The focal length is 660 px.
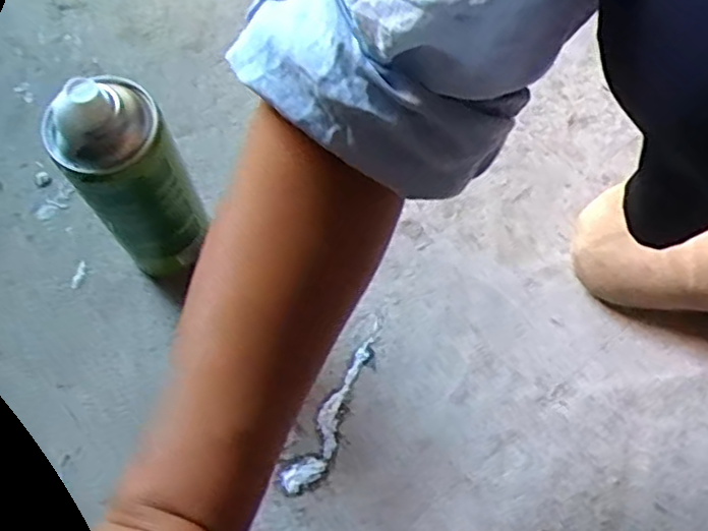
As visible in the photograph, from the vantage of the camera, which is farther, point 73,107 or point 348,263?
point 73,107

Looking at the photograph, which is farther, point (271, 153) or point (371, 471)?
point (371, 471)

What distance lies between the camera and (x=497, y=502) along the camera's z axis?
0.44 m

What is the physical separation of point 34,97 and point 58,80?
2.4 cm

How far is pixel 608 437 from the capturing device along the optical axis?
1.486ft

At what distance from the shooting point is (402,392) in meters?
0.47

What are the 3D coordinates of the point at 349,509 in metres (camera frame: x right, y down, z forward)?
(-0.003, 0.160, 0.437)

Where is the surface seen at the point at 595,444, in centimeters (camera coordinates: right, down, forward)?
(16.4, 12.1, 45.1)

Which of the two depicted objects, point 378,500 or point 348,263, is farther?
point 378,500

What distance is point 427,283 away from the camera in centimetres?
49.9

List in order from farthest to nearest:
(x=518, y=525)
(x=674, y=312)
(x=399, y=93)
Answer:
(x=674, y=312), (x=518, y=525), (x=399, y=93)

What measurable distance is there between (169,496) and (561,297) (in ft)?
1.10

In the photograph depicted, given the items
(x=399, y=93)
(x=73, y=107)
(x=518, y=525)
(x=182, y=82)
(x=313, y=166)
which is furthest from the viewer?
(x=182, y=82)

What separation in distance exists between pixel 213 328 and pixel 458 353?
0.25 metres

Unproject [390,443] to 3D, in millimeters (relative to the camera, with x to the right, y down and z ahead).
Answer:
(25, 121, 452)

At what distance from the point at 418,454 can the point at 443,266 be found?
142mm

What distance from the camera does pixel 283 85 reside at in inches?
10.48

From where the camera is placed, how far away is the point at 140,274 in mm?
495

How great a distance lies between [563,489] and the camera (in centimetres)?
44.1

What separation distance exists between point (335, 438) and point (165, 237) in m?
0.18

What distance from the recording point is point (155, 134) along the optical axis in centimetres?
37.4

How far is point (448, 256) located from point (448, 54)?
301mm

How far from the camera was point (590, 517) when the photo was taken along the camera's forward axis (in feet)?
1.42
